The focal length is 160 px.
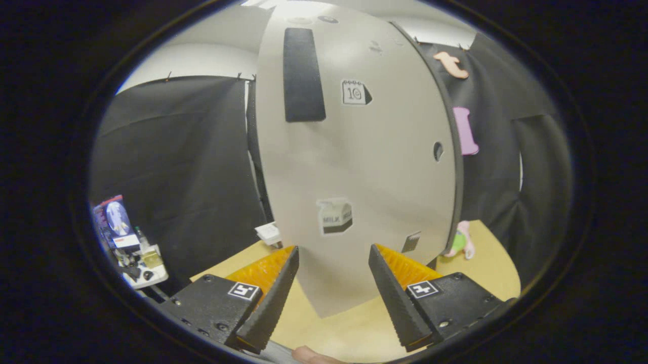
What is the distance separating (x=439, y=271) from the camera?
1.133ft

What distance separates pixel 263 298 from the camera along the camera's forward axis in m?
0.065

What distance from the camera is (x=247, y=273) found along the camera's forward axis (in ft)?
0.293

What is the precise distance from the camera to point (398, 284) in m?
0.076

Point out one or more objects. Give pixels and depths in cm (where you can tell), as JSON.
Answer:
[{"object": "milk-carton sticker", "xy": [334, 216]}, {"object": "grey cabinet door", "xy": [354, 167], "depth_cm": 17.9}, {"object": "table", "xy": [349, 328]}, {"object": "dark handle", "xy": [302, 75]}]

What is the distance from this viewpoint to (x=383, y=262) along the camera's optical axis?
109 mm

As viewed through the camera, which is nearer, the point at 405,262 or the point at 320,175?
the point at 405,262

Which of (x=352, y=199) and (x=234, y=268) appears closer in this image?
(x=352, y=199)

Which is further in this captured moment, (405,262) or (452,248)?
(452,248)

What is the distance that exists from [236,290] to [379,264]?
10.7 centimetres

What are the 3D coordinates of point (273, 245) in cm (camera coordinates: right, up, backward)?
(-24.9, -32.0, -65.8)

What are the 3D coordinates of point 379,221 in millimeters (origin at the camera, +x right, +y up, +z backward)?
(66, -55, -200)

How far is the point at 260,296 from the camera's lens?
65mm

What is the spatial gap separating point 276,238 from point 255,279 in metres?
0.612

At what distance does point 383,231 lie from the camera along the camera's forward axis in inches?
8.09

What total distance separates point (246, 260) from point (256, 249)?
0.108 meters

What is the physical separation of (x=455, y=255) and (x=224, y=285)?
2.106 ft

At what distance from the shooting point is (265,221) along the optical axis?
1144 mm
